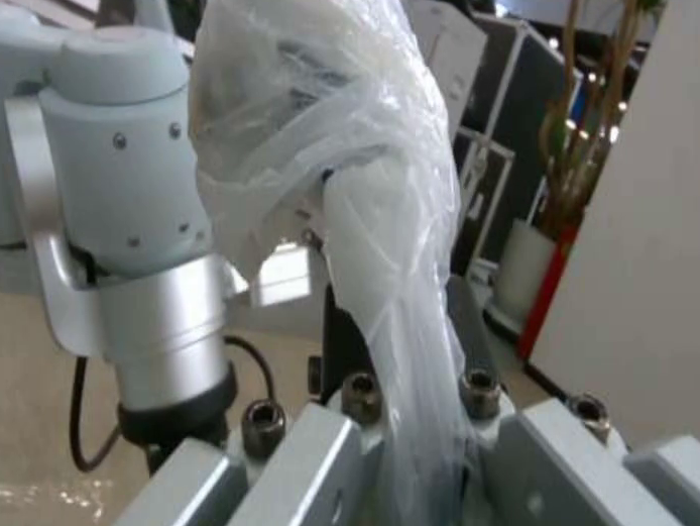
farthest of the spot at (634, 102) and the spot at (544, 299)	spot at (544, 299)
camera depth of the spot at (32, 402) (meters)	0.9
the spot at (57, 437) distance from lens (meters)	0.9
estimated depth of the spot at (640, 174) (meters)	2.1
closer to camera (the spot at (554, 345) vs the spot at (159, 162))	spot at (159, 162)
the spot at (32, 402) distance from the spot at (159, 162) (meters)	0.8
direct distance the spot at (57, 437)–the spot at (640, 174) (meters)	2.2
